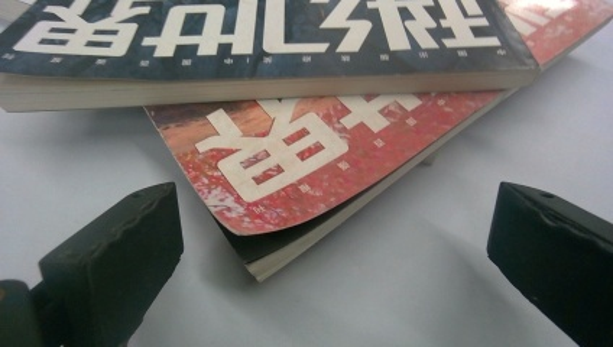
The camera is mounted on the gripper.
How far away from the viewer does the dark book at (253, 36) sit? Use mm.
Maybe 116 mm.
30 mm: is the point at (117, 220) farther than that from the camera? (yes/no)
Yes.
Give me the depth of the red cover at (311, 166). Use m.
0.096 m from the camera.
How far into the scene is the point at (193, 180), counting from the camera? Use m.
Close to 0.092 m.
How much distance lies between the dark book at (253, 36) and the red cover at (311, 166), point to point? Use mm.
Best guess: 56 mm.
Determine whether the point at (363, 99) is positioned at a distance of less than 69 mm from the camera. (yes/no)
No.
